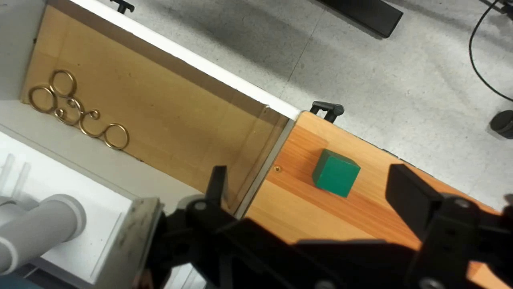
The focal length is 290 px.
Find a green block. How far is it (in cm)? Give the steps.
Pixel: (335, 171)
Endpoints: (327, 191), (343, 155)
Apparent span = √((343 − 327)² + (191 − 155)²) = 39 px
Actual span ≈ 3.4 cm
Distance from the camera = focal length × actual span / apparent span = 290 × 3.4 / 39 = 25.3 cm
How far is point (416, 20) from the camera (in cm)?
77.8
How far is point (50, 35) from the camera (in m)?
0.37
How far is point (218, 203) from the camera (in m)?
0.12
